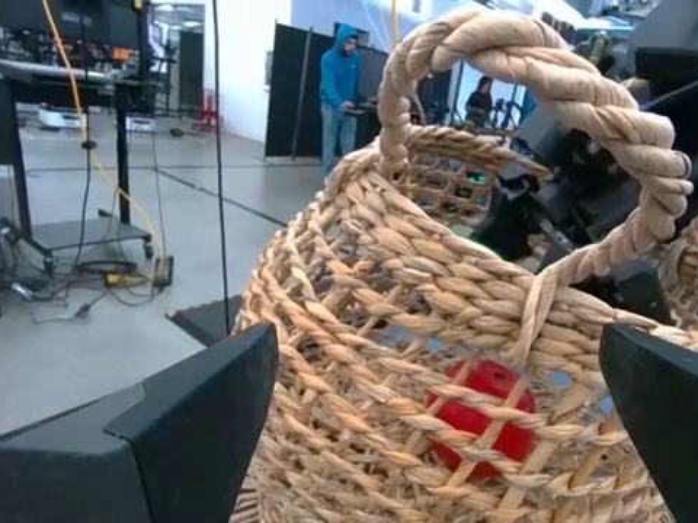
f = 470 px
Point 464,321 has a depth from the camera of 0.19 m.
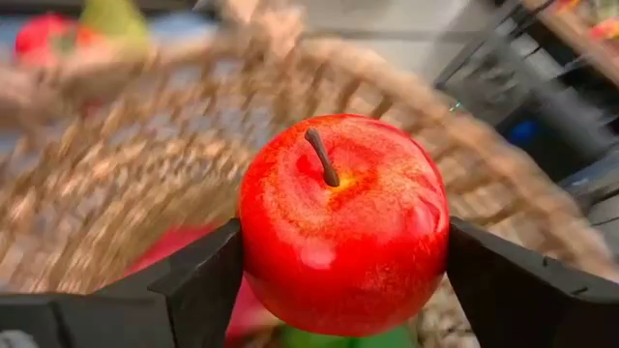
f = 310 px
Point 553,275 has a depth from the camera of 0.06 m.
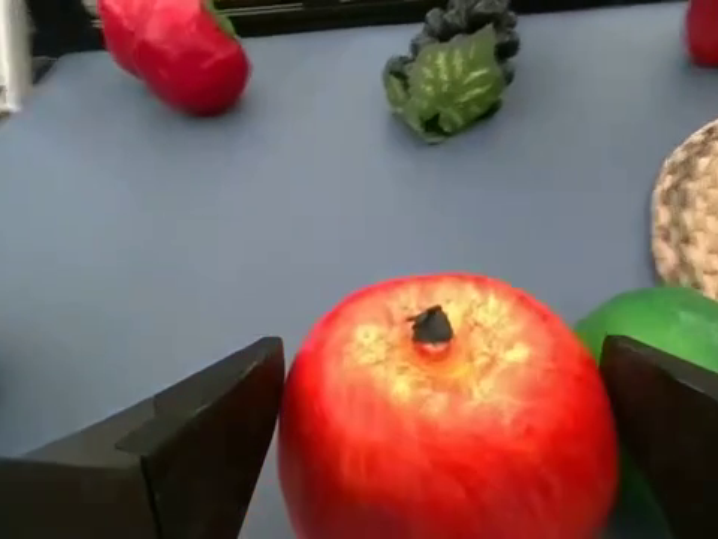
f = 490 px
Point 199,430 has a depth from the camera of 0.07 m.
